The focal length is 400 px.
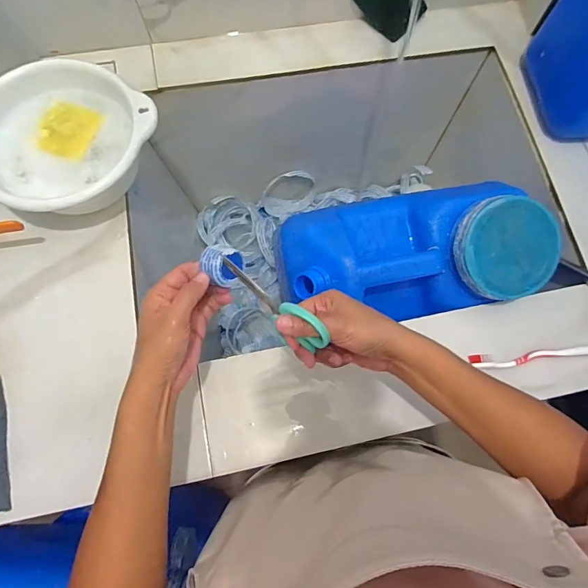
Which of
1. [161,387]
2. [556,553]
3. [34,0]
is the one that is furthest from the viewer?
[34,0]

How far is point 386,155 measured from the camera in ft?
2.830

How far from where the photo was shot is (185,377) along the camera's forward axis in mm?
386

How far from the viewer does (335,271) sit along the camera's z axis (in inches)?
18.14

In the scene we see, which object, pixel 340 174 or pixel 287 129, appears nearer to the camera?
pixel 287 129

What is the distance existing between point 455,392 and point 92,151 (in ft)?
1.668

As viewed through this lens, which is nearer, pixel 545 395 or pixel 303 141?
pixel 545 395

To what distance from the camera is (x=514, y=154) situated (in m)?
0.625

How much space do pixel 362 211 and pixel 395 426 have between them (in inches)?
10.85

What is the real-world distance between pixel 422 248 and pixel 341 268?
0.125 metres

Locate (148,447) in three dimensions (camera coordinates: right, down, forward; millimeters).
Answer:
(-124, 130, 352)

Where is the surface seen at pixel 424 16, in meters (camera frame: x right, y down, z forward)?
(0.210, -0.446, 0.637)

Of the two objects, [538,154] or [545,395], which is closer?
[545,395]

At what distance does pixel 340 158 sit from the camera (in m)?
0.856

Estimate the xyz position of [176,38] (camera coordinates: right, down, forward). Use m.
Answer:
(-0.178, -0.387, 0.620)

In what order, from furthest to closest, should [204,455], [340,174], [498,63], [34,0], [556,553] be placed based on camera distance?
1. [340,174]
2. [498,63]
3. [34,0]
4. [204,455]
5. [556,553]

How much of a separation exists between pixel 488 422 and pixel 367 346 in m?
0.123

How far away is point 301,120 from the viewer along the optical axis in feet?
2.510

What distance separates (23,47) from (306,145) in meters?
0.471

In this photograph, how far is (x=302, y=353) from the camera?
0.370 metres

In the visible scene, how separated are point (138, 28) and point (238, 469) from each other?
0.628 metres

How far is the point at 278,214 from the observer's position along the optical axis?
94.5cm

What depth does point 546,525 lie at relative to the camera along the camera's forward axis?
24.3 cm
